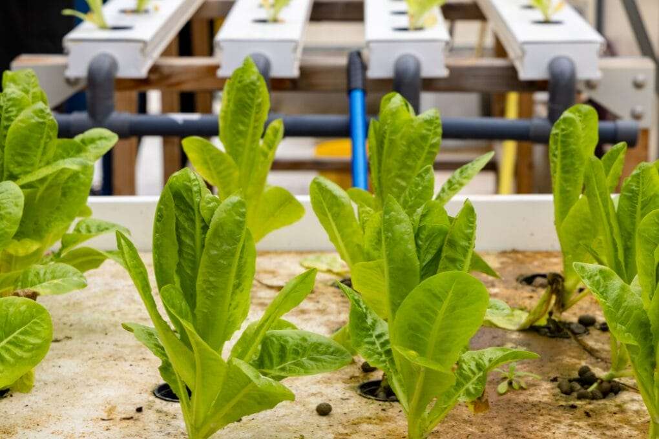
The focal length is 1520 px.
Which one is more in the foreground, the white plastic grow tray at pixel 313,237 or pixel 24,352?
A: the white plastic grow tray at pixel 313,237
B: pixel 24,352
B
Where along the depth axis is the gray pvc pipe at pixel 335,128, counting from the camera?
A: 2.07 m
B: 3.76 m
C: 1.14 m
A
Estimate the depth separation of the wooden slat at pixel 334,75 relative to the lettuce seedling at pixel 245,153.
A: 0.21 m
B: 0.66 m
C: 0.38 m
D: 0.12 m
B
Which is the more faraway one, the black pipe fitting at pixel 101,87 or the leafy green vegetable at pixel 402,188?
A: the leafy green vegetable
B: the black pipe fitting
B
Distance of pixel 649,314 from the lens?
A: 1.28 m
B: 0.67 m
A
